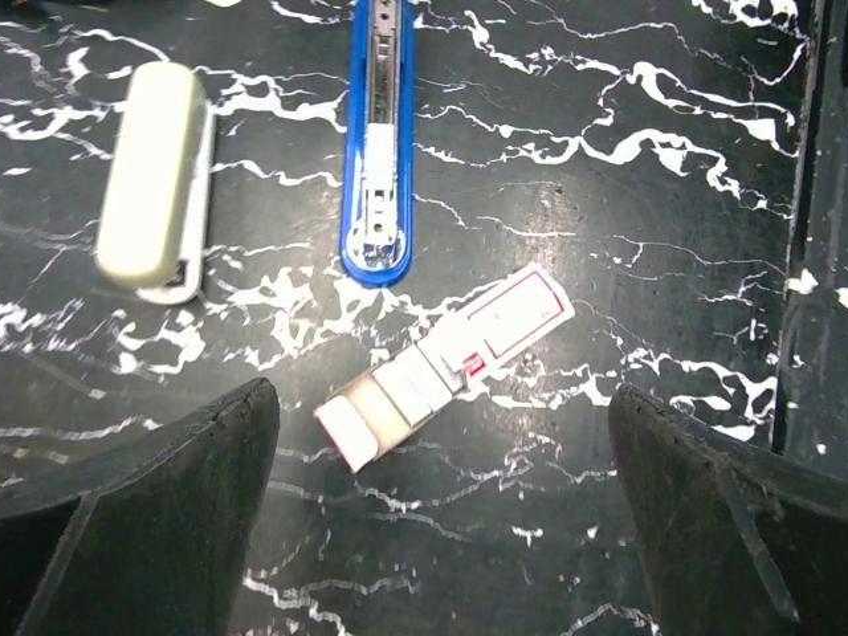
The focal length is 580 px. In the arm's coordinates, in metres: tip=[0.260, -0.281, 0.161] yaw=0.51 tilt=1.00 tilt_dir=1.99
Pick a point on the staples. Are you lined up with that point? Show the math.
Staples: at (449, 365)
Going straight down, the gripper lands at: (403, 390)
Gap right in the picture ≈ 0.022 m
Gap up in the picture ≈ 0.012 m
Picture right, in the arm's axes = (cos(yaw), sin(yaw)) = (cos(0.51), sin(0.51)) = (0.873, 0.488)
Picture up, in the arm's axes = (-sin(yaw), cos(yaw)) = (-0.488, 0.873)
Move = gap right · picture right + gap up · picture up = 0.022 · (0.873, 0.488) + 0.012 · (-0.488, 0.873) = (0.013, 0.021) m
New position = tip + move = (0.260, -0.281) + (0.013, 0.021) = (0.273, -0.260) m
Distance to move = √(0.013² + 0.021²) = 0.025 m
Lined up (within 0.02 m)? 0.025 ≥ 0.02, so no
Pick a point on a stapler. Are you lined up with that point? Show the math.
Stapler: at (378, 146)
Going straight down, the gripper lands at: (403, 390)
Gap right in the picture ≈ -0.015 m
Gap up in the picture ≈ 0.115 m
Picture right, in the arm's axes = (cos(yaw), sin(yaw)) = (cos(0.51), sin(0.51)) = (0.873, 0.488)
Picture up, in the arm's axes = (-sin(yaw), cos(yaw)) = (-0.488, 0.873)
Move = gap right · picture right + gap up · picture up = -0.015 · (0.873, 0.488) + 0.115 · (-0.488, 0.873) = (-0.069, 0.093) m
New position = tip + move = (0.260, -0.281) + (-0.069, 0.093) = (0.191, -0.188) m
Distance to move = √((-0.069)² + 0.093²) = 0.116 m
Lined up (within 0.02 m)? 0.116 ≥ 0.02, so no
